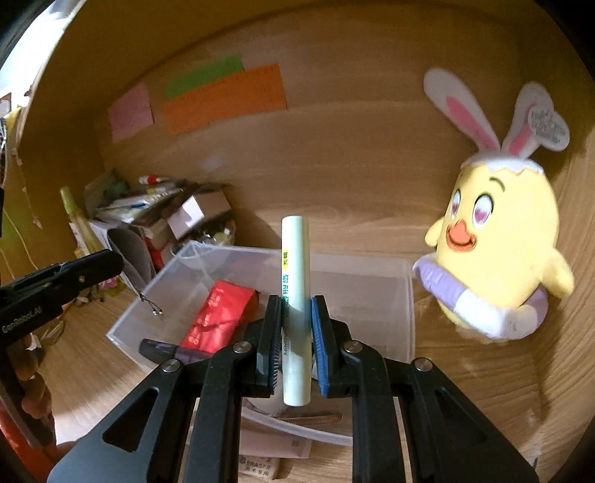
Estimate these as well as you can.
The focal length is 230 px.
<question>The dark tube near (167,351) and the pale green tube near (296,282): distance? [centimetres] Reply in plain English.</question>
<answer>roughly 16.7 centimetres</answer>
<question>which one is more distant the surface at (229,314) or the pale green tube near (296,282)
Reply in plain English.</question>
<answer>The surface at (229,314), by depth.</answer>
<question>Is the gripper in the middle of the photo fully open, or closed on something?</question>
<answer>Closed on something</answer>
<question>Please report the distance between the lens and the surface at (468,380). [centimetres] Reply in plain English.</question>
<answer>Roughly 14.6 centimetres.</answer>
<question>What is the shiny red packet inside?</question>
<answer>A clear plastic bin</answer>
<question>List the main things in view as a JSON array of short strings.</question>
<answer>["black gripper", "pale green tube", "clear plastic bin", "red packet", "dark tube", "yellow plush chick with bunny ears", "pink sticky note", "green sticky note", "orange sticky note", "pile of clutter", "hand"]</answer>
